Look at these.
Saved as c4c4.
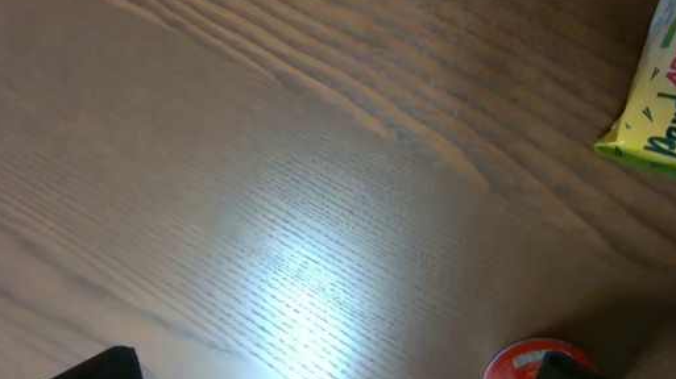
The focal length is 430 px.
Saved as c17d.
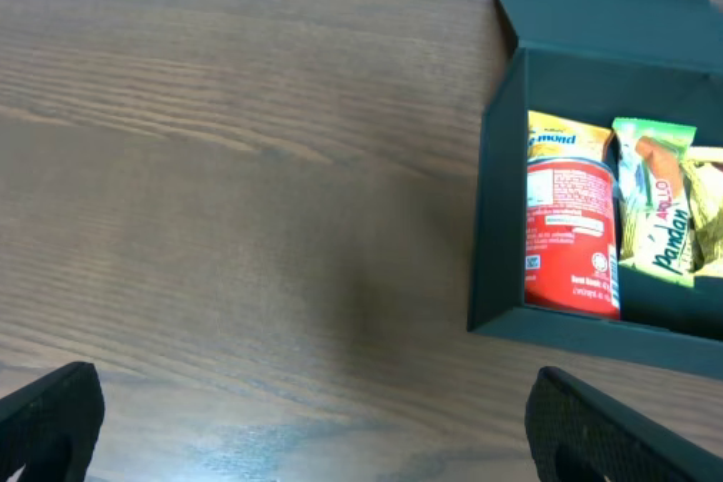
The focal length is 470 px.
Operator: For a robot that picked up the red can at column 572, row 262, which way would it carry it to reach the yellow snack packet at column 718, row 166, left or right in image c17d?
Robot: right
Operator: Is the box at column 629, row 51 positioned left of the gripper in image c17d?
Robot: no
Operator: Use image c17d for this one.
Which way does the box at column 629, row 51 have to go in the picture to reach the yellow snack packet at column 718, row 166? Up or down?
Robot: down
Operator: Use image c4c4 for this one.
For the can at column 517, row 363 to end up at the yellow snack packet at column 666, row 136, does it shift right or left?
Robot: right
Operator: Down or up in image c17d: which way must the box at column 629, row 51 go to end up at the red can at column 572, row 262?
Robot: down
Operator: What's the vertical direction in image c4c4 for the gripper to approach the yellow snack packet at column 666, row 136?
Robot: up
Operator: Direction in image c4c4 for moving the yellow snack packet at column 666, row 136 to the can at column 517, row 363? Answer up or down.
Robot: down
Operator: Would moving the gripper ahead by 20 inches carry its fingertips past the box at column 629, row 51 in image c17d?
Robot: yes
